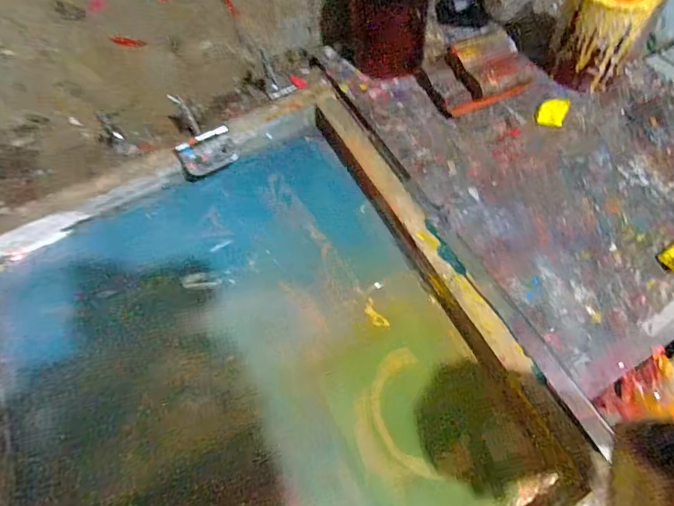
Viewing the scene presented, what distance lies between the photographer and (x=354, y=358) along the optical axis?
467mm

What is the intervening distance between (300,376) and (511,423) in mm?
203

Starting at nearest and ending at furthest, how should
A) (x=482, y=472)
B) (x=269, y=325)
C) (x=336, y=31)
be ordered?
(x=482, y=472) < (x=269, y=325) < (x=336, y=31)

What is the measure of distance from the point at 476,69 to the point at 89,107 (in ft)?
1.619

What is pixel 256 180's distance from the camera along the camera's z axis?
56.9 centimetres

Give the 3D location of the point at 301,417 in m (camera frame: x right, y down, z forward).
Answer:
(-0.030, 0.151, 0.453)

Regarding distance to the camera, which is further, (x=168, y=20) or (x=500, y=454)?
(x=168, y=20)

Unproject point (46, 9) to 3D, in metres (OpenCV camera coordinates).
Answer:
(-0.301, -0.257, 0.501)

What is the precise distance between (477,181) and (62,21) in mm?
498

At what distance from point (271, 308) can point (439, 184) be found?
242 millimetres

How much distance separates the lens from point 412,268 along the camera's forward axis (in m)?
0.491

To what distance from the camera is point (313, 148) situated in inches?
22.99

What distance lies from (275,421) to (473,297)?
0.721 feet

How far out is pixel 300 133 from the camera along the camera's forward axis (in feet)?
1.947

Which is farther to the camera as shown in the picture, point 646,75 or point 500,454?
point 646,75

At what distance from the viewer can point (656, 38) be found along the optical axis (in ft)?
4.230

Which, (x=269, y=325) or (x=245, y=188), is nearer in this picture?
(x=269, y=325)

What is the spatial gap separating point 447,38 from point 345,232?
35.8 cm

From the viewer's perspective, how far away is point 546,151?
1.797 feet

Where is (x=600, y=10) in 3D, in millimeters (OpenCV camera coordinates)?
(312, -287, 473)

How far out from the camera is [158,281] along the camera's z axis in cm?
52.0

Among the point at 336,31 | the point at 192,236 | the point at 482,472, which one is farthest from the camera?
the point at 336,31

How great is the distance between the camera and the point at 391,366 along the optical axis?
0.458m
